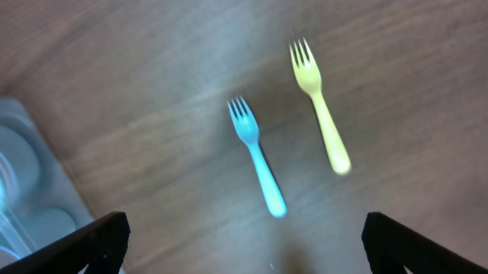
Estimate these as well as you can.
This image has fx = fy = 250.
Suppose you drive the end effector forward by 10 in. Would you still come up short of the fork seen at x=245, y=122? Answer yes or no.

no

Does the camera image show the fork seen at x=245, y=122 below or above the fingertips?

above

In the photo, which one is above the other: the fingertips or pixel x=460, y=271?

the fingertips

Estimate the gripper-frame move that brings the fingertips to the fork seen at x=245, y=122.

0.1 in right, 1.2 in down and 7.3 in forward

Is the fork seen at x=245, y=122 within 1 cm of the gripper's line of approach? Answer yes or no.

no

